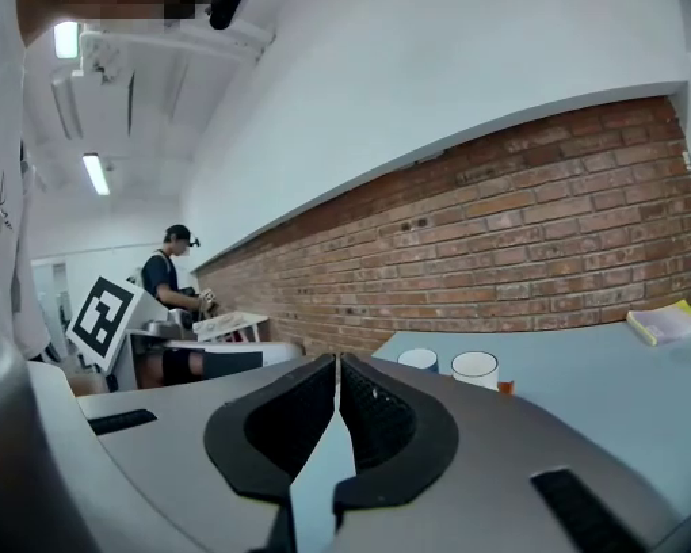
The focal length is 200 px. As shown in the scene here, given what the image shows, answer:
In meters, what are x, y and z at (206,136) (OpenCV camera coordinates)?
(-1.704, -1.688, 1.850)

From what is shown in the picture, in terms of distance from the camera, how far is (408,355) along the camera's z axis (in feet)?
1.283

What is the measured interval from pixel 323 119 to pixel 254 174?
0.681 metres

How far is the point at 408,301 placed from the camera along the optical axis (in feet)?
2.748

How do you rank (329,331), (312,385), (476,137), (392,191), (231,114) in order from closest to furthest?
(312,385) → (476,137) → (392,191) → (329,331) → (231,114)

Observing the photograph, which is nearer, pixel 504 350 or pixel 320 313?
pixel 504 350

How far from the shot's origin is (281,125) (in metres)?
0.929

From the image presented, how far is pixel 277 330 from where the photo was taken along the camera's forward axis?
1.621 meters

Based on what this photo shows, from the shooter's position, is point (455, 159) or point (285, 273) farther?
point (285, 273)

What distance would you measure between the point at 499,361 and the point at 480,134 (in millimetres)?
672

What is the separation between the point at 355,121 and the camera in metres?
0.656

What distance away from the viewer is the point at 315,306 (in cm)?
123.9

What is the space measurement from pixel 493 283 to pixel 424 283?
0.252m

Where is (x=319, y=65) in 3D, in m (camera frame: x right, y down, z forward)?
(-0.118, -1.008, 0.685)

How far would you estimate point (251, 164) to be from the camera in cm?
119.8

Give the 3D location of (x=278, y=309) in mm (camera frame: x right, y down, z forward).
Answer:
(-516, 263, 1537)

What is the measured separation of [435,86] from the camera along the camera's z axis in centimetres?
45.1

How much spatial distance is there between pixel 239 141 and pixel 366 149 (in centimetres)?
125.3

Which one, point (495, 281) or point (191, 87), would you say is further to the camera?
point (191, 87)

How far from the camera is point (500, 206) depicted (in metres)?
0.550

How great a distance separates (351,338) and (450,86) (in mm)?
1151

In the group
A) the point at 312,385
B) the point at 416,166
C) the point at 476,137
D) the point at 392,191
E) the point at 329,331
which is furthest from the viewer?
the point at 329,331

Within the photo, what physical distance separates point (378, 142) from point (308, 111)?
46.8cm
